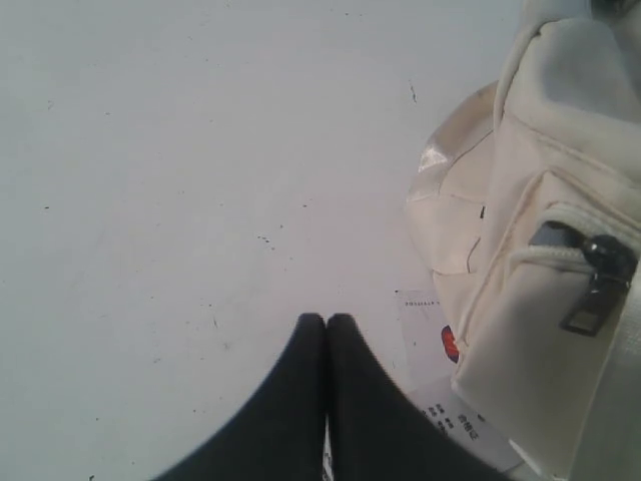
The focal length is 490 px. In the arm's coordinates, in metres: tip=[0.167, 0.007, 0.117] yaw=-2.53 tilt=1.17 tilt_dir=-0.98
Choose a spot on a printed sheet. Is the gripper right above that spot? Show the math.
Printed sheet: at (423, 325)
Spot straight below the gripper: below the picture
Error right in the picture ≈ 0.063 m
Error up in the picture ≈ 0.093 m
Picture right, in the arm's axes = (cos(yaw), sin(yaw)) = (cos(-2.53), sin(-2.53)) = (-0.819, -0.574)
Picture up, in the arm's axes = (-sin(yaw), cos(yaw)) = (0.574, -0.819)
Move = error right × picture right + error up × picture up = 0.063 × (-0.819, -0.574) + 0.093 × (0.574, -0.819) = (0.002, -0.112) m
New position = tip + move = (0.167, 0.007) + (0.002, -0.112) = (0.169, -0.105) m
Length of the move = √(0.002² + (-0.112)²) = 0.112 m
Lined up (within 0.02 m)? 0.112 ≥ 0.02, so no
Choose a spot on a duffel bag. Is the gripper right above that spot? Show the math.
Duffel bag: at (541, 302)
Spot straight below the gripper: below the picture
Error right in the picture ≈ 0.066 m
Error up in the picture ≈ 0.026 m
Picture right, in the arm's axes = (cos(yaw), sin(yaw)) = (cos(-2.53), sin(-2.53)) = (-0.819, -0.574)
Picture up, in the arm's axes = (-sin(yaw), cos(yaw)) = (0.574, -0.819)
Move = error right × picture right + error up × picture up = 0.066 × (-0.819, -0.574) + 0.026 × (0.574, -0.819) = (-0.039, -0.059) m
New position = tip + move = (0.167, 0.007) + (-0.039, -0.059) = (0.128, -0.052) m
Length of the move = √((-0.039)² + (-0.059)²) = 0.071 m
Lined up (within 0.02 m)? 0.071 ≥ 0.02, so no
